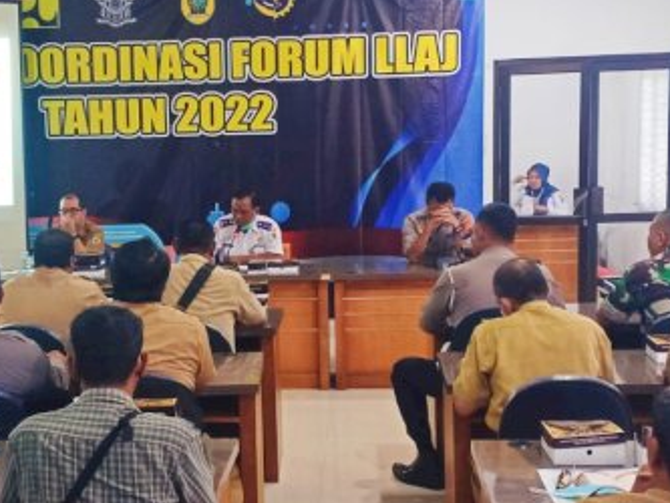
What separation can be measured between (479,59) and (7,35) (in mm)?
3429

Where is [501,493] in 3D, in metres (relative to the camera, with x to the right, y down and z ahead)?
(0.39, 0.57, 2.76)

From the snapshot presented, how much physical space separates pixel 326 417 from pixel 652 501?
4.52 m

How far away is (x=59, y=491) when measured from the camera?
97.2 inches

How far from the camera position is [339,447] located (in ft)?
19.7

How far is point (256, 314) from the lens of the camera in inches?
196

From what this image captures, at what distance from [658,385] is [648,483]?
1.75m

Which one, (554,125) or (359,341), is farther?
(554,125)

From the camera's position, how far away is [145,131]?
8.93m

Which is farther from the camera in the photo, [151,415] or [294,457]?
[294,457]

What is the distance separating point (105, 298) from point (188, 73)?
153 inches

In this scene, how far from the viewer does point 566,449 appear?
2960 mm

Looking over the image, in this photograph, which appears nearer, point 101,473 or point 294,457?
point 101,473

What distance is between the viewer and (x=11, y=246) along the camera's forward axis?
798 centimetres

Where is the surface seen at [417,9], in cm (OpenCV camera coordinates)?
(60, -179, 878)

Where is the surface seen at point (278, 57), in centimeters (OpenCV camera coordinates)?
(-43, -146, 887)

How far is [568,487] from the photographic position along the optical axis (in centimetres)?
278

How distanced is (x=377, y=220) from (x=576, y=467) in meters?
6.04

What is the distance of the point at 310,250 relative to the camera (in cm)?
894

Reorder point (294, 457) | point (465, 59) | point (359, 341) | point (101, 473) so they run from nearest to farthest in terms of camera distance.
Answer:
point (101, 473) < point (294, 457) < point (359, 341) < point (465, 59)

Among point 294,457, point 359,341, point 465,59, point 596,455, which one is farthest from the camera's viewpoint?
point 465,59

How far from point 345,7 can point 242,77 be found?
0.93m

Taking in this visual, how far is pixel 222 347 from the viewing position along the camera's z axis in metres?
4.73
